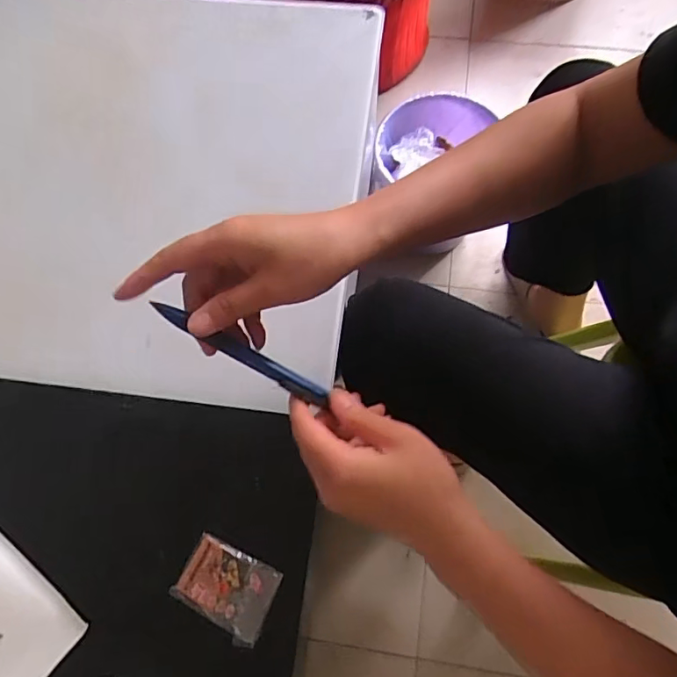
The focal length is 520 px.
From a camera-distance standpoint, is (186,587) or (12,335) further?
(12,335)

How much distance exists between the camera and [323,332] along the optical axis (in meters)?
0.476

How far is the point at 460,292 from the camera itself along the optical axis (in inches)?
38.41

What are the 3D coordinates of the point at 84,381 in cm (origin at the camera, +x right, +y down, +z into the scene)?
(-23.7, 4.0, 48.7)

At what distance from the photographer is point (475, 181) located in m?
0.343

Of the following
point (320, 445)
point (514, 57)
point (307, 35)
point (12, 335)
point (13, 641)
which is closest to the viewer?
point (320, 445)

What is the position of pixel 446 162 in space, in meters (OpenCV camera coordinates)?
(0.072, -0.117, 0.347)

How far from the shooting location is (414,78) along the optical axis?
1191mm

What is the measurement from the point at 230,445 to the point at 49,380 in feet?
0.599

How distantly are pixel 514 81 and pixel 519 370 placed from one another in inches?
38.70

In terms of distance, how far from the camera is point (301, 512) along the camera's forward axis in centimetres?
45.7

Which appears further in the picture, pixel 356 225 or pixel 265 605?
pixel 265 605

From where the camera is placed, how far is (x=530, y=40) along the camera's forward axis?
1.172 metres

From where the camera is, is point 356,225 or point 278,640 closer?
point 356,225

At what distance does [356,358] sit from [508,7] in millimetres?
1268

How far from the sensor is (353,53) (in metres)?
0.678

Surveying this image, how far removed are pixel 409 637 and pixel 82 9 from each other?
0.979 metres

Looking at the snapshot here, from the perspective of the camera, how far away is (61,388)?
1.600ft

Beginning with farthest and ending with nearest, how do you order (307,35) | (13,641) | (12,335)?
(307,35), (12,335), (13,641)

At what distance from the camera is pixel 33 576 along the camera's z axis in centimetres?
43.0

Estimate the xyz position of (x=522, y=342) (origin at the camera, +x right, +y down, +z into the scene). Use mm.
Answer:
(175, 3, 497)

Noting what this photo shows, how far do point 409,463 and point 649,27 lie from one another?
4.457ft

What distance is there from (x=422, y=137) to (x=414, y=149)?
0.087 ft
